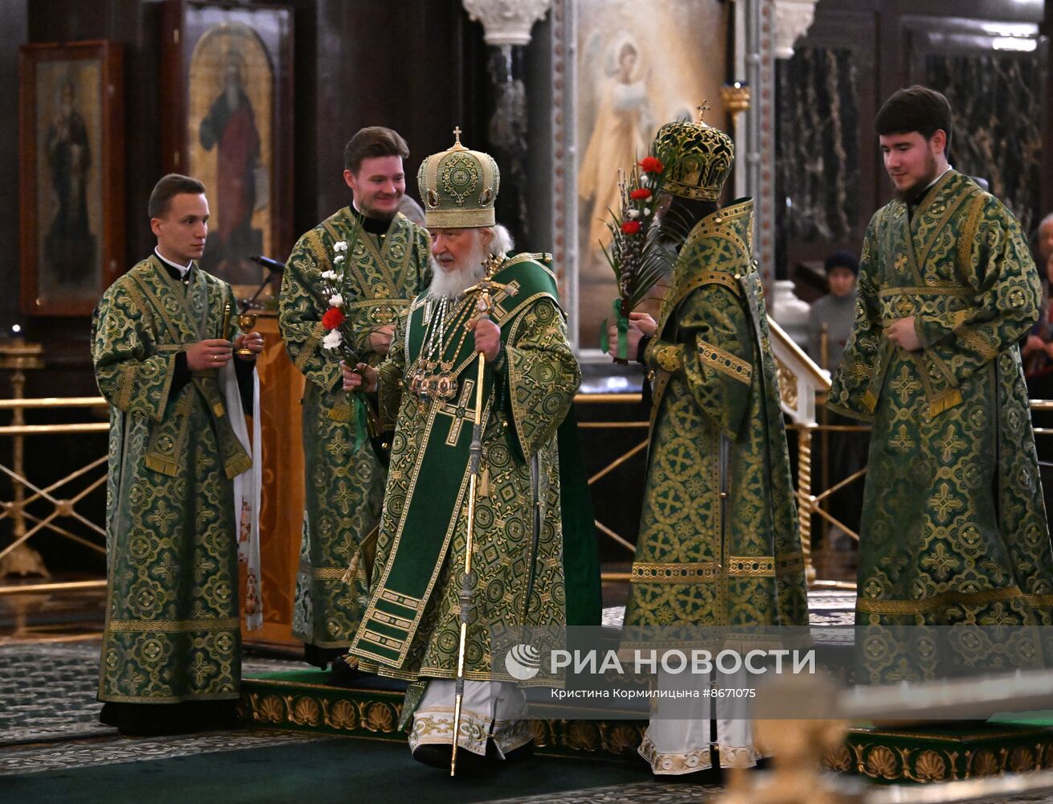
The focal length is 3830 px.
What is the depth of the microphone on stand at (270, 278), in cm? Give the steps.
Edges: (252, 255), (245, 312)
Actual size ≈ 21.2 cm
Size in pixels = sqrt((252 - 245)^2 + (312 - 255)^2) = 57 px
Distance = focal length * actual size / size in pixels = 3830 * 21.2 / 57 = 1424.5 cm
